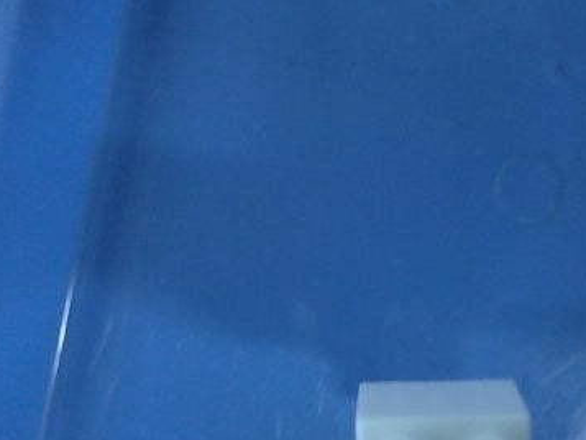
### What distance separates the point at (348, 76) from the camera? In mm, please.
190 mm

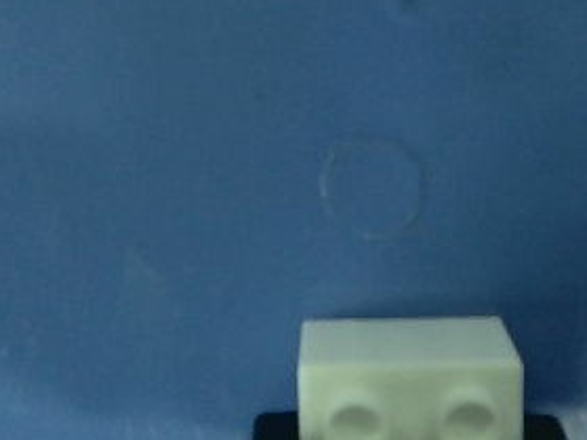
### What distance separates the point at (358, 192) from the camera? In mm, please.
154 mm

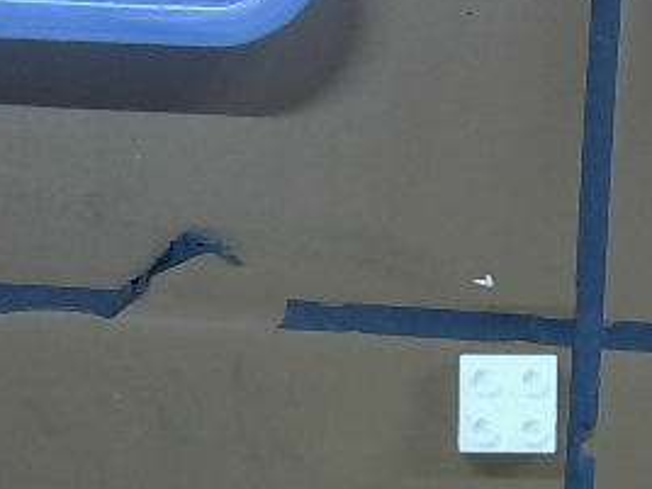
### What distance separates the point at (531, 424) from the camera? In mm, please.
354 mm

